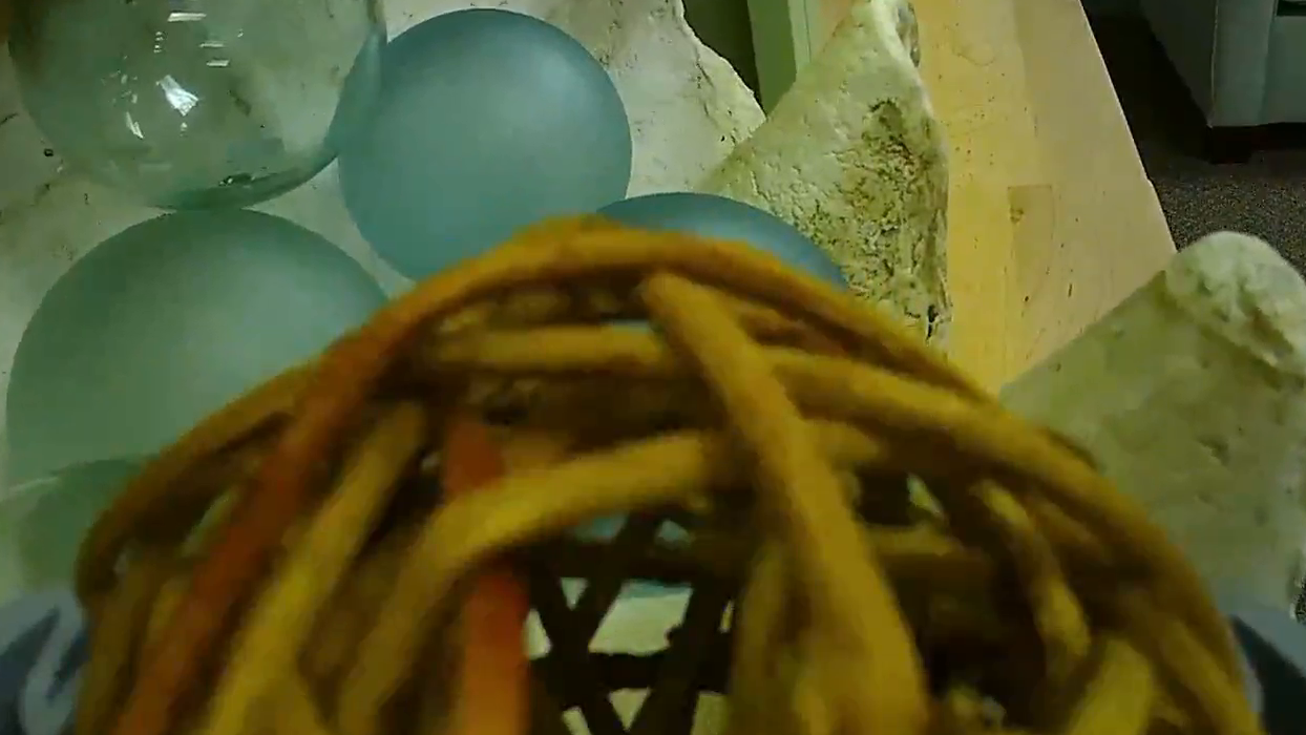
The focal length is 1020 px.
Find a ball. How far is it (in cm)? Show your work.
Position in the image: (492, 131)
Edges: (342, 179), (609, 78)
Size in the image = √((609 - 342)² + (179 - 78)²) = 285 px
Physical size ≈ 8.8 cm
Distance = focal length × physical size / size in the image = 1020 × 8.8 / 285 = 31.5 cm
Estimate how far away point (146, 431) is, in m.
0.22
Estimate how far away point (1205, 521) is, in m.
0.12
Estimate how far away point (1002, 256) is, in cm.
44.9
